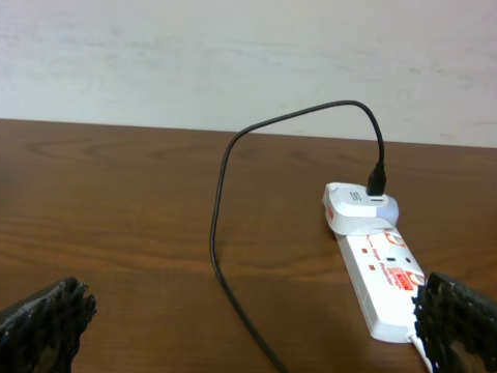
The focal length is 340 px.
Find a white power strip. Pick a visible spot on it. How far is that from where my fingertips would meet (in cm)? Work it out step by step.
Where the fingertips would meet: pixel (245, 308), depth ≈ 9.5 cm
White power strip: pixel (386, 275), depth ≈ 29.8 cm
Ahead = object depth − fingertip depth = 29.8 − 9.5 = 20.3 cm
Right of the fingertips ≈ 12.5 cm
Down from the fingertips ≈ 4.6 cm
Straight-line distance = √(ahead² + right² + down²) = √(20.3² + 12.5² + 4.6²) = 24.3 cm
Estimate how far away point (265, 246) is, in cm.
35.4
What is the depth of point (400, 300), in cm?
27.3
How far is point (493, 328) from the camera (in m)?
0.067
